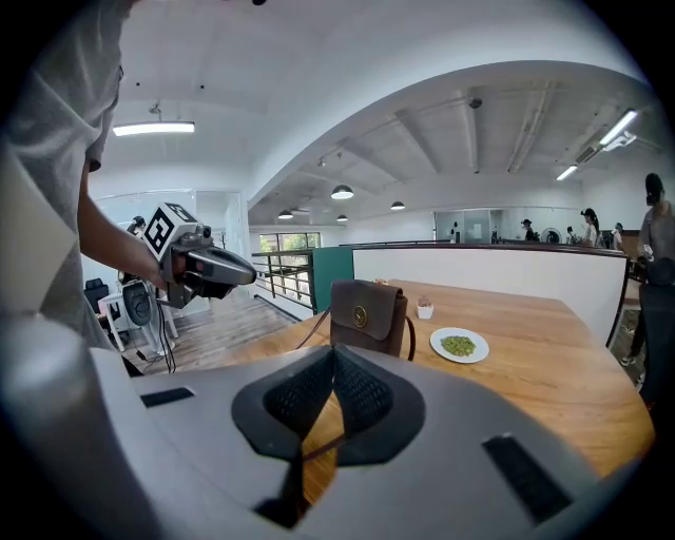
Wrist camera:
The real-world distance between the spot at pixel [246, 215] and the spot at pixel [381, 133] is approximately 12.0 ft.
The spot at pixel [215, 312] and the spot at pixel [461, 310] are 11.7 ft apart.
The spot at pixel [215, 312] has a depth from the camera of 8.4 ft.
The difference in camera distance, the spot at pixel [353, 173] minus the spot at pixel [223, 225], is 3.9 ft.
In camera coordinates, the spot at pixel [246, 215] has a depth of 10.3 ft.
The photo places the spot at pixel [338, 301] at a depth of 1.1 ft.
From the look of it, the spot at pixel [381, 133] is 10.0 ft from the camera.
